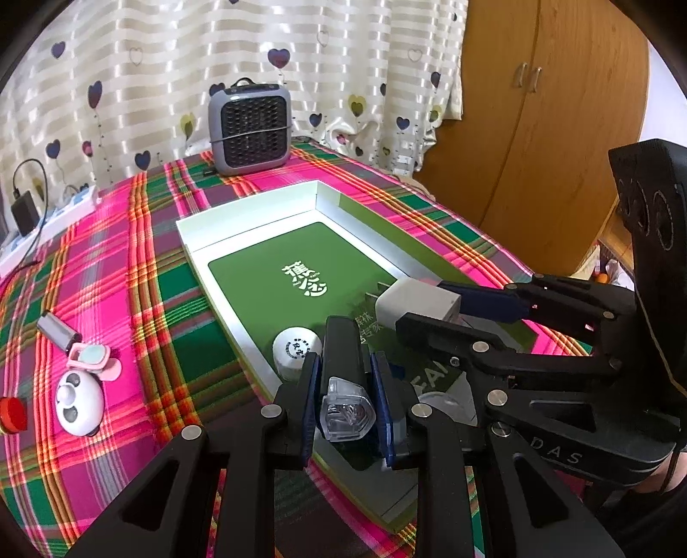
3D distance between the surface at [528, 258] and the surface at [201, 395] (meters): 0.985
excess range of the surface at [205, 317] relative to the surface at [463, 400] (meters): 0.025
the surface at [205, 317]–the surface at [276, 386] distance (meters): 0.074
